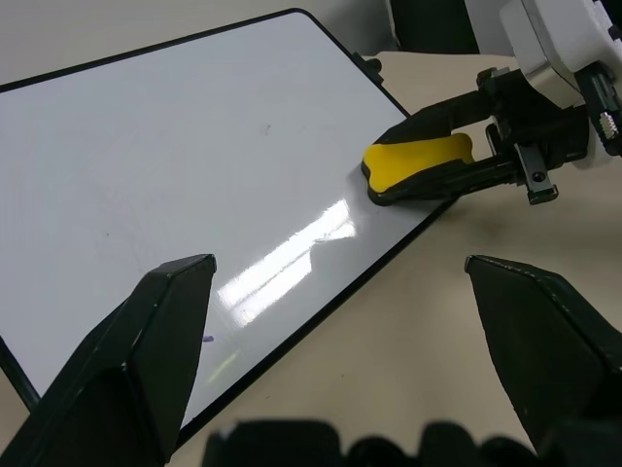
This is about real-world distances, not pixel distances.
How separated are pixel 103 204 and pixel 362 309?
14.3cm

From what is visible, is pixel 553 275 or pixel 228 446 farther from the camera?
pixel 553 275

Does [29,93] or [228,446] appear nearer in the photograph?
[228,446]

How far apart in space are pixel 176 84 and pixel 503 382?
0.23 m

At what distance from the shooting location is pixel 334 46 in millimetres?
295

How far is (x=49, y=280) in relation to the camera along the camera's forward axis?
0.16m

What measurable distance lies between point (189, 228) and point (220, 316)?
47 mm

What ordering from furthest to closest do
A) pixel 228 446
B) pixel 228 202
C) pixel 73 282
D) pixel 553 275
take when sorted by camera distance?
pixel 228 202 → pixel 73 282 → pixel 553 275 → pixel 228 446

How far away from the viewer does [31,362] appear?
0.15 m

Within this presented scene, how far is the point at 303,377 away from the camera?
18.1 cm

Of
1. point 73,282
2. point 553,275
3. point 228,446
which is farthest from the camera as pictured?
point 73,282

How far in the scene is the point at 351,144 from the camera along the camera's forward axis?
25.2cm

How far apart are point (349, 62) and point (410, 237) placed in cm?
14.8

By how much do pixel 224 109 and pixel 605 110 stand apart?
7.40 inches

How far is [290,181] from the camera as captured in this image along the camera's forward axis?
22.4cm

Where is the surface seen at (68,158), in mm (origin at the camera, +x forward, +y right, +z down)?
(188, -120, -38)

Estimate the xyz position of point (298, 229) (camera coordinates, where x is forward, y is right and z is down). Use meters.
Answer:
(0.211, -0.007, -0.004)

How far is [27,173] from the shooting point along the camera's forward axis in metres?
0.18

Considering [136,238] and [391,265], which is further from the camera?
[391,265]

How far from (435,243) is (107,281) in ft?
0.62

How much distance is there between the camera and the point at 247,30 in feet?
0.90

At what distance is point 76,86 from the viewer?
20.8 cm

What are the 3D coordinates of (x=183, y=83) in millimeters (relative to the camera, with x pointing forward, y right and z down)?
(232, -78, -93)
